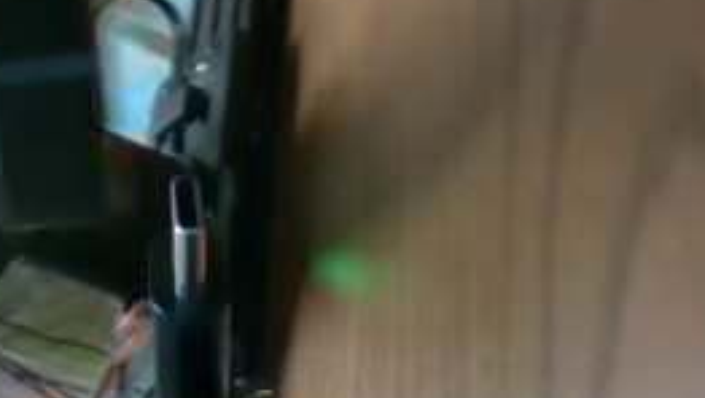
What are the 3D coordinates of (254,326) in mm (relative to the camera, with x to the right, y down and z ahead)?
(-37, 47, 328)

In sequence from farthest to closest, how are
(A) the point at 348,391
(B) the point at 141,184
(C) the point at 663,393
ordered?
1. (B) the point at 141,184
2. (A) the point at 348,391
3. (C) the point at 663,393

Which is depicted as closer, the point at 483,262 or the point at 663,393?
the point at 663,393

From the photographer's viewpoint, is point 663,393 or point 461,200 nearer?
point 663,393

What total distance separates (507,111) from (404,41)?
0.070 meters

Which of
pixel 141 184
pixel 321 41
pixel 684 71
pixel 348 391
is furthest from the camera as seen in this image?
pixel 321 41

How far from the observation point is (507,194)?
0.854 ft

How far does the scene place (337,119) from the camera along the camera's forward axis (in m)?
0.344

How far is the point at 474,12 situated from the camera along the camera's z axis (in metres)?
0.303

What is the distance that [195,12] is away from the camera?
445 mm

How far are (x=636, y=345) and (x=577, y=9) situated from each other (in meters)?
0.102

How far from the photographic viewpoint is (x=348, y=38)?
36.2 centimetres

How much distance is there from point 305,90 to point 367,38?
38 mm

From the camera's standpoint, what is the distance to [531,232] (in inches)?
9.77

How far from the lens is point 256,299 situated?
33.3 centimetres

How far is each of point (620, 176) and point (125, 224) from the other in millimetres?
182

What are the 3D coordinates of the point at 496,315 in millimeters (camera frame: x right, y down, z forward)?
(36, 30, 246)

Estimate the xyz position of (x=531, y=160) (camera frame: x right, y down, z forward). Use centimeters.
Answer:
(4.8, -1.1, 25.8)

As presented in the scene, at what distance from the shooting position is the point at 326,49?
1.225 feet

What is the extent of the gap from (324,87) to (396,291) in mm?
113

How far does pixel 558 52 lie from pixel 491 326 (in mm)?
81

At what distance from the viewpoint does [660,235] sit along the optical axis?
218mm

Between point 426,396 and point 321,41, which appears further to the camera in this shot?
point 321,41
